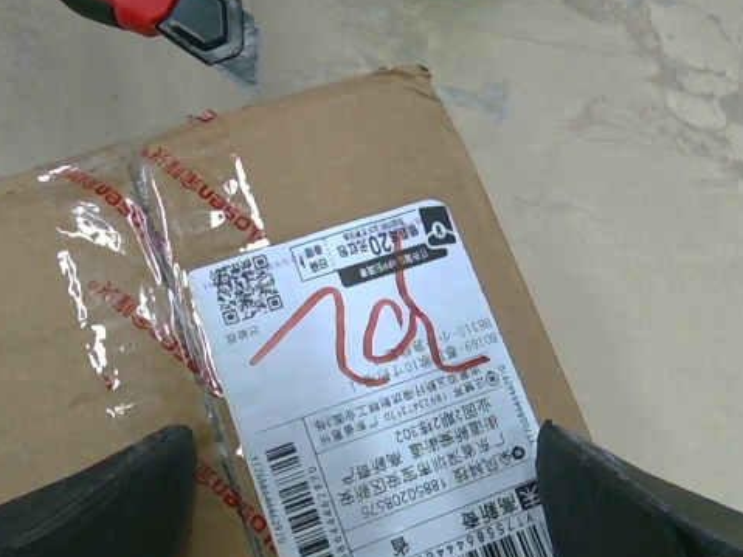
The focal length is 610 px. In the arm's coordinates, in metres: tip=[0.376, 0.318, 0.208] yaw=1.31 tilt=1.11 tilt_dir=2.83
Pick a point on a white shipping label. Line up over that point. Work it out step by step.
White shipping label: at (365, 371)
Where the gripper would land: (357, 441)
Offset right in the image: about 0.001 m
Offset up in the image: about 0.018 m
Image right, in the arm's axes = (cos(yaw), sin(yaw)) = (cos(1.31), sin(1.31)) = (0.258, 0.966)
Image up, in the arm's axes = (-sin(yaw), cos(yaw)) = (-0.966, 0.258)
Move = offset right * image right + offset up * image up = 0.001 * (0.258, 0.966) + 0.018 * (-0.966, 0.258) = (-0.017, 0.006) m
New position = tip + move = (0.376, 0.318) + (-0.017, 0.006) = (0.359, 0.324) m
Length of the move = sqrt((-0.017)^2 + 0.006^2) = 0.018 m
Already lined up (within 0.02 m)? 0.018 < 0.02, so yes
